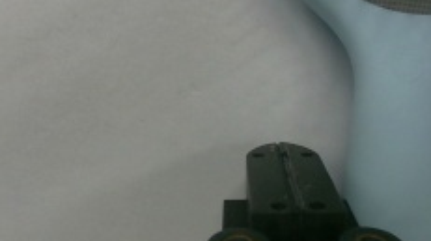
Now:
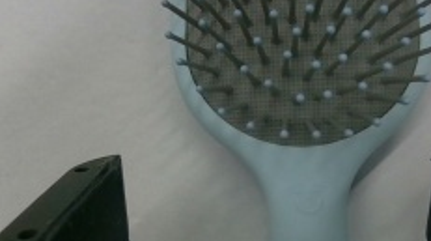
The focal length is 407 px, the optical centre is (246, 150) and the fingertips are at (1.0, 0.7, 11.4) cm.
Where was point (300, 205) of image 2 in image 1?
[400, 71]
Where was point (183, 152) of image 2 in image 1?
[259, 30]
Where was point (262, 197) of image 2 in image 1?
[350, 73]
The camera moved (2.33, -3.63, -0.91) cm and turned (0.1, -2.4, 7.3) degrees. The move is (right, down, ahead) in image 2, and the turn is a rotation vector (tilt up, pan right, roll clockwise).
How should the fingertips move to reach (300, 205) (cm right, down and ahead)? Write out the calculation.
Match in image 1: (400, 71)
Lens distortion: small
With the camera's turn undone = (400, 71) rotated by (-0.1, 2.4, -7.3) degrees = (408, 50)
Disparity in y = 50 - 205 = -155 px
Pixels from centre = 50 - 150 = -100 px
Depth = (focal length * move down - pixels from centre * move ahead) / disparity = (407 * (-3.63) - (-100) * (-0.91)) / (-155) = (-1477.41 - 91) / (-155) = -1568.41 / (-155) = 10.1 cm
Right of the camera = (x - centre x) * depth / focal length = (300 - 246) * 10.1 / 407 = 1.3 cm
Down from the camera = (y - centre y) * depth / focal length = (205 - 150) * 10.1 / 407 = 1.4 cm
From the fingertips = (right, down, depth) - fingertips = (1.3, 1.4, 10.1) - (1.0, 0.7, 11.4) = (0.3, 0.7, -1.3) cm
Between the fingers? yes
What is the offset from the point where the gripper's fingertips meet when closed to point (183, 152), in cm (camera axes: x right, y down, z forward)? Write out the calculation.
Match in image 1: (259, 30)
Lens distortion: small
With the camera's turn undone = (259, 30) rotated by (-0.1, 2.4, -7.3) degrees = (261, 29)
Disparity in y = 29 - 152 = -123 px
Pixels from centre = 29 - 150 = -121 px
Depth = (focal length * move down - pixels from centre * move ahead) / disparity = (407 * (-3.63) - (-121) * (-0.91)) / (-123) = (-1477.41 - 110.11) / (-123) = -1587.52 / (-123) = 12.9 cm
Right of the camera = (x - centre x) * depth / focal length = (183 - 246) * 12.9 / 407 = -2.0 cm
Down from the camera = (y - centre y) * depth / focal length = (152 - 150) * 12.9 / 407 = 0.1 cm
From the fingertips = (right, down, depth) - fingertips = (-2.0, 0.1, 12.9) - (1.0, 0.7, 11.4) = (-3.0, -0.6, 1.5) cm
Between the fingers? no
